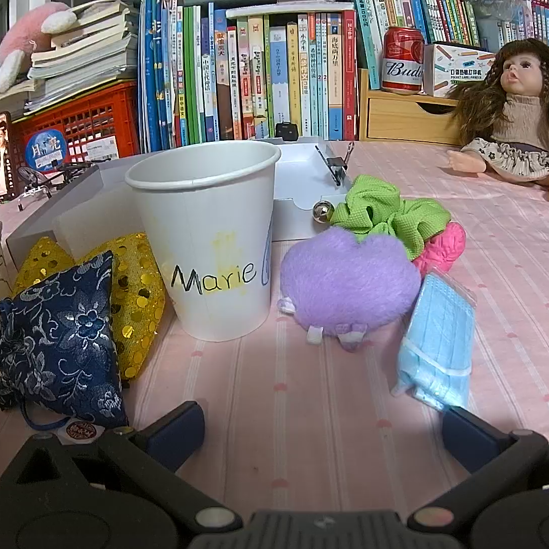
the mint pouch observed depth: Mint pouch not visible
pixel of the doll: 522,115
navy pouch in frame: Yes
green scrunchie (x, y): 388,213
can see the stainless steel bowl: No
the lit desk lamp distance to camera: Lit desk lamp not found
pixel of the purple plush: 348,281
